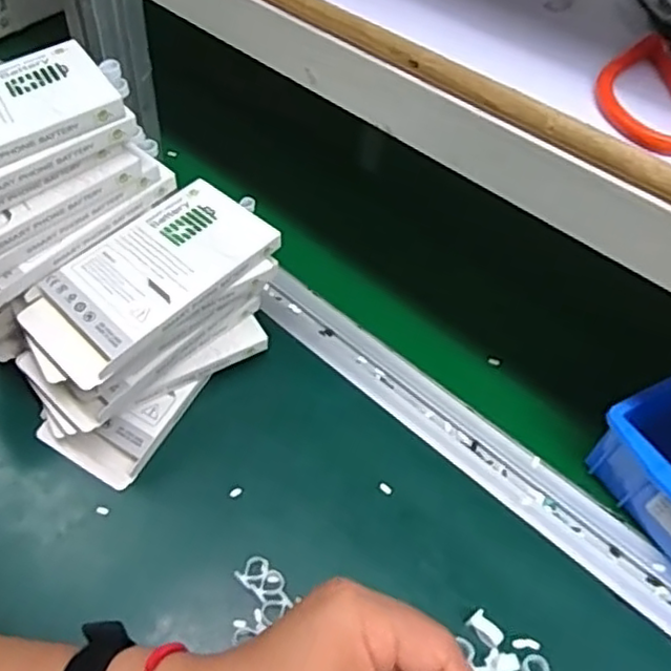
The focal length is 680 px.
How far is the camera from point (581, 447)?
0.472 meters

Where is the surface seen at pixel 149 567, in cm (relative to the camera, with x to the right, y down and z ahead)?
(-10.9, 13.4, 39.4)

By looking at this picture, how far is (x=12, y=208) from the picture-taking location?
36.1 cm

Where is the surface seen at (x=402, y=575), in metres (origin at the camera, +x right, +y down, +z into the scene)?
(0.035, 0.136, 0.417)

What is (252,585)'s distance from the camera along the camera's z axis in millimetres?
395

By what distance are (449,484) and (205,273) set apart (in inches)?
7.84

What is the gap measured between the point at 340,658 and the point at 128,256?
248 millimetres

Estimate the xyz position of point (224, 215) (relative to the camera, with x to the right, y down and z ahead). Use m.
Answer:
(-0.072, -0.077, 0.425)

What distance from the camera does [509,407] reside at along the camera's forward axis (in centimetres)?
49.5

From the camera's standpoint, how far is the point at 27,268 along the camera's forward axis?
0.376m

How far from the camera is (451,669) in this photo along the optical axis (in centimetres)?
29.2

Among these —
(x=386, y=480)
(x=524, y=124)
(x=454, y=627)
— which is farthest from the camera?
(x=386, y=480)

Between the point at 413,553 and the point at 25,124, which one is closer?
the point at 25,124

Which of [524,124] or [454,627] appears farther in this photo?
[454,627]

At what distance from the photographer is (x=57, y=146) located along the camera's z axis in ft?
1.145

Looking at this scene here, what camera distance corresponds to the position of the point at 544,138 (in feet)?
1.034

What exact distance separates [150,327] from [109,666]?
6.59 inches

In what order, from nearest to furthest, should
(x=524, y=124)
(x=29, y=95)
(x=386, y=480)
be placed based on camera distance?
(x=524, y=124) → (x=29, y=95) → (x=386, y=480)

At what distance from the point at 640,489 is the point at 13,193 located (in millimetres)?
399

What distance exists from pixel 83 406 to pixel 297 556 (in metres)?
0.153

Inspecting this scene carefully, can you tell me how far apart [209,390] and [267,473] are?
0.070m

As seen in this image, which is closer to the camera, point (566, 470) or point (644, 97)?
point (644, 97)

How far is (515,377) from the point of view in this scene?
504 mm
